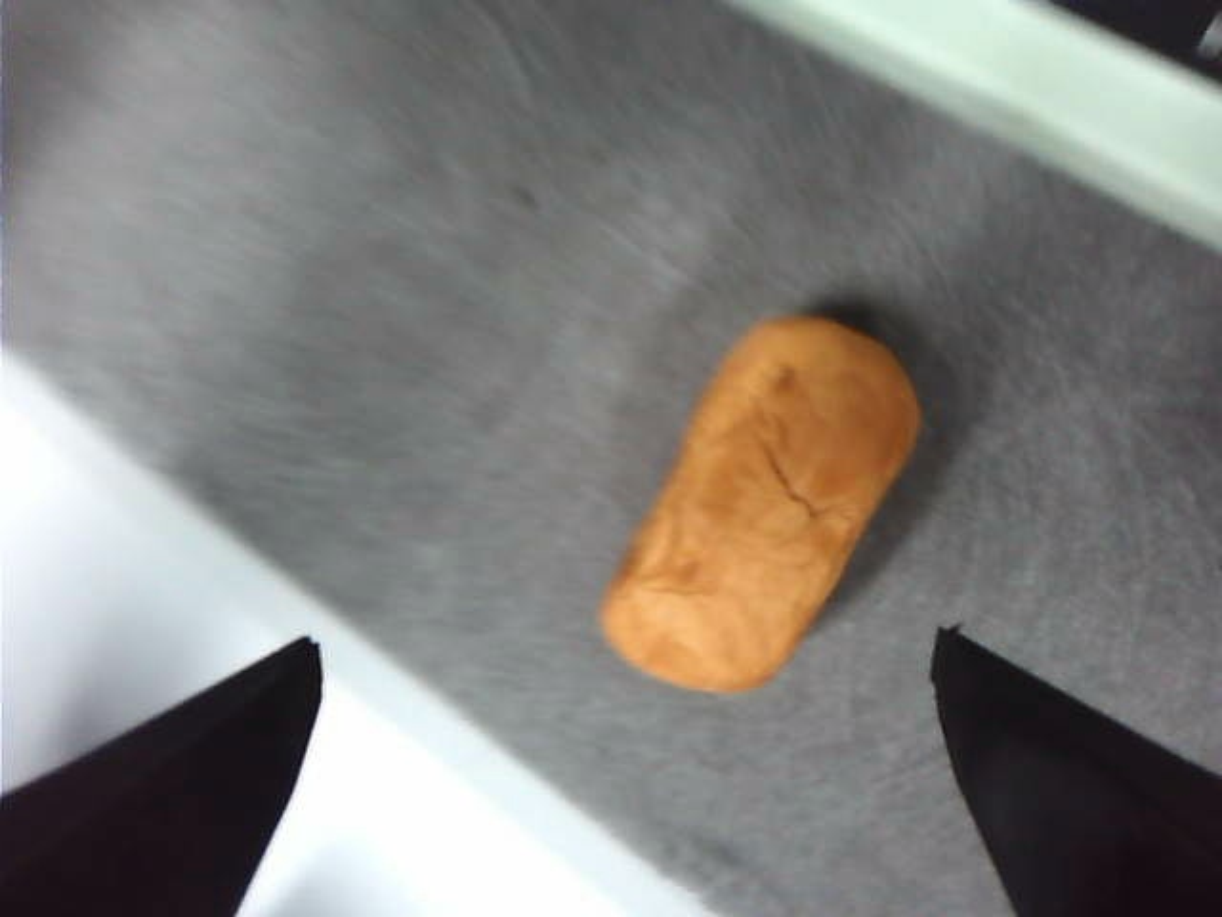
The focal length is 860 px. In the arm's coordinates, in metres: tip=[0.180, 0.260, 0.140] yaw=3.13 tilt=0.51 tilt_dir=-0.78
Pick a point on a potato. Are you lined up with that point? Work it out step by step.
Potato: pixel (764, 501)
Going straight down, the gripper lands at: (743, 588)
Gap right in the picture ≈ 0.005 m
Gap up in the picture ≈ 0.018 m
Picture right, in the arm's axes = (cos(yaw), sin(yaw)) = (cos(3.13), sin(3.13)) = (-1.000, 0.012)
Picture up, in the arm's axes = (-sin(yaw), cos(yaw)) = (-0.012, -1.000)
Move = gap right · picture right + gap up · picture up = 0.005 · (-1.000, 0.012) + 0.018 · (-0.012, -1.000) = (-0.005, -0.018) m
New position = tip + move = (0.180, 0.260) + (-0.005, -0.018) = (0.175, 0.242) m
Distance to move = √((-0.005)² + (-0.018)²) = 0.019 m
Lined up (within 0.02 m)? 0.019 < 0.02, so yes
